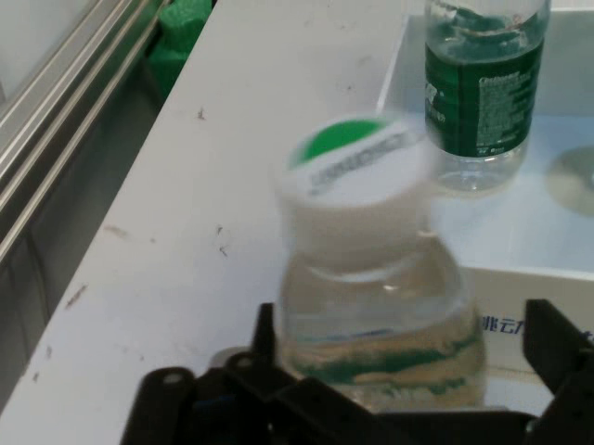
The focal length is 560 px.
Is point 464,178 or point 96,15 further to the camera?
point 96,15

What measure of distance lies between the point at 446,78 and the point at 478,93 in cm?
1.7

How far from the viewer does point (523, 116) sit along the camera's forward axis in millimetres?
300

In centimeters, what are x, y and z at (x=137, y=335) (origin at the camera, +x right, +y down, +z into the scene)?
(-9.3, 6.7, 33.1)

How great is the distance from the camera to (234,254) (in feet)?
1.172

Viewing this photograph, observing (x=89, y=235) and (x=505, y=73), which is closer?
(x=505, y=73)

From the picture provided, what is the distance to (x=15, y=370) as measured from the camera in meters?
0.617

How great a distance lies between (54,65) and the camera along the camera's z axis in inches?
23.35

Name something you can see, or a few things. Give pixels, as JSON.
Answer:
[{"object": "bottle", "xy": [357, 177]}]

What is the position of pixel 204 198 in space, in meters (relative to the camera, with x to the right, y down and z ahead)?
(-0.065, -0.016, 0.396)

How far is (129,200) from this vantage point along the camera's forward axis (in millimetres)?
410

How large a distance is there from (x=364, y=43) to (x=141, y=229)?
0.249 meters

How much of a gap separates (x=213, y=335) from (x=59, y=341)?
9.6 cm

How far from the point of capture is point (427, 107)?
31.5 cm

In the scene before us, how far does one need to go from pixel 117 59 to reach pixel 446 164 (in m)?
0.452

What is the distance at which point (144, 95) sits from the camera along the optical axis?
33.47 inches

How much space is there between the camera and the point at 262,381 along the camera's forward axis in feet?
0.403

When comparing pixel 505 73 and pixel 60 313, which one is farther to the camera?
pixel 60 313
